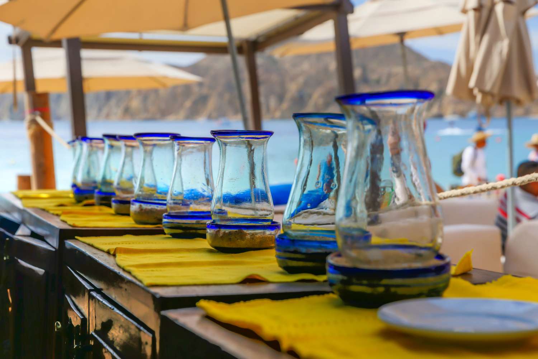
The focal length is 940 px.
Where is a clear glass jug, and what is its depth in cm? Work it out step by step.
Location: (388, 183)
Opposite edges: (383, 92), (391, 268)
Apparent span = sqrt((391 - 383)^2 + (268 - 92)^2) = 176 px
Real span ≈ 24.2 cm
Depth = focal length * real span / apparent span = 940 * 24.2 / 176 = 129.2 cm
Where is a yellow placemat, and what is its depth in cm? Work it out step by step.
Location: (191, 261)
Opposite edges: (77, 238), (324, 279)
Apparent span = sqrt((324 - 77)^2 + (279 - 238)^2) = 250 px
Real span ≈ 38.6 cm
Depth = focal length * real span / apparent span = 940 * 38.6 / 250 = 145.1 cm
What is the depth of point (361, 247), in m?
1.29
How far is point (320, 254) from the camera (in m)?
1.40
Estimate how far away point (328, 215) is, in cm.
141.0
